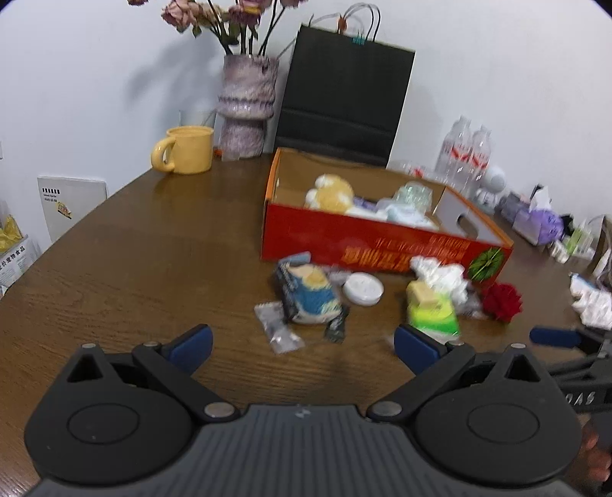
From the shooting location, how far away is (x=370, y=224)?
288mm

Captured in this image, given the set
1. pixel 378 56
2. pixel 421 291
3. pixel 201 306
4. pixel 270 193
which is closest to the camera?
pixel 201 306

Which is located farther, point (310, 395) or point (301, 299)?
point (301, 299)

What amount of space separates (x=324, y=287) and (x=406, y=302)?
0.326ft

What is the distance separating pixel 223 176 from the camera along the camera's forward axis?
0.517 metres

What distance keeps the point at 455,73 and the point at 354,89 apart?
0.320 m

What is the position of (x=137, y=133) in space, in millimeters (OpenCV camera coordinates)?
(-498, -369, 691)

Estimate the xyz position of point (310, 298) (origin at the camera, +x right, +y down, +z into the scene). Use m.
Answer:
(0.006, 0.037, 0.256)

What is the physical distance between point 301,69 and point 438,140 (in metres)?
0.416

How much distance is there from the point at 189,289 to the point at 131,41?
31.74 inches

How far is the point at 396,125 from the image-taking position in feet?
1.824

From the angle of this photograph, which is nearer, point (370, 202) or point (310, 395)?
point (310, 395)

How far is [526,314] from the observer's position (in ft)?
1.045

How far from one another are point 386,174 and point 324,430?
49.5cm

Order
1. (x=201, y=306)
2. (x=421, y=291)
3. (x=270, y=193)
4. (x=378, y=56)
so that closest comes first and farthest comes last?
1. (x=201, y=306)
2. (x=421, y=291)
3. (x=270, y=193)
4. (x=378, y=56)

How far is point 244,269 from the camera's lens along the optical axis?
299 mm

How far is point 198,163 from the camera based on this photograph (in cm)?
49.7

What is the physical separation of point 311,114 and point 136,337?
21.20 inches

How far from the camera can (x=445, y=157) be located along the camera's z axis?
0.669 metres

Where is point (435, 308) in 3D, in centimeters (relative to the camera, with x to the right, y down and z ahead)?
(13.2, 5.2, 26.3)

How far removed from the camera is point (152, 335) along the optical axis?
206 mm

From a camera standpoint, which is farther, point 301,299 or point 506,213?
point 506,213

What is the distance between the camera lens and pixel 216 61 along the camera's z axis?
589mm
